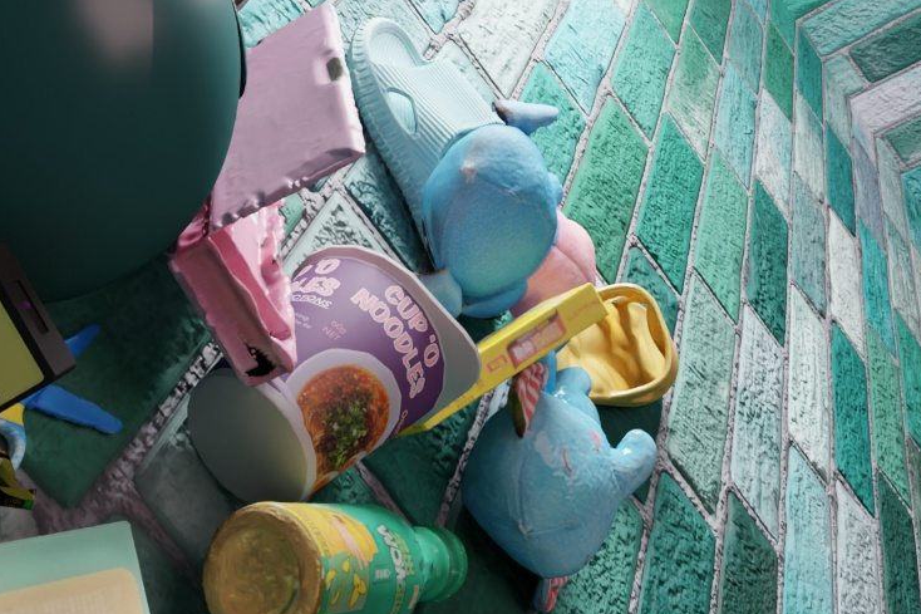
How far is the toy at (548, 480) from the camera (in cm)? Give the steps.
Edges: (640, 429), (513, 560)
True size ≈ 12.8 cm
Size in the image = √((640 − 513)² + (560 − 429)²) = 182 px
Focal length ≈ 1150 px
Depth = focal length × true size ÷ size in the image = 1150 × 12.8 ÷ 182 = 80.9 cm
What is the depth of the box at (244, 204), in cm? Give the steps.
Edges: (333, 6), (222, 347)
True size ≈ 20.0 cm
Size in the image = √((333 − 222)² + (347 − 6)²) = 359 px
Depth = focal length × true size ÷ size in the image = 1150 × 20.0 ÷ 359 = 64.1 cm
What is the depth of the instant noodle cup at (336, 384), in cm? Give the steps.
Edges: (201, 460), (431, 291)
True size ≈ 16.0 cm
Size in the image = √((431 − 201)² + (460 − 291)²) = 285 px
Depth = focal length × true size ÷ size in the image = 1150 × 16.0 ÷ 285 = 64.6 cm
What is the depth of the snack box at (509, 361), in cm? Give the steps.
Edges: (399, 433), (602, 304)
True size ≈ 15.8 cm
Size in the image = √((602 − 399)² + (433 − 304)²) = 241 px
Depth = focal length × true size ÷ size in the image = 1150 × 15.8 ÷ 241 = 75.4 cm
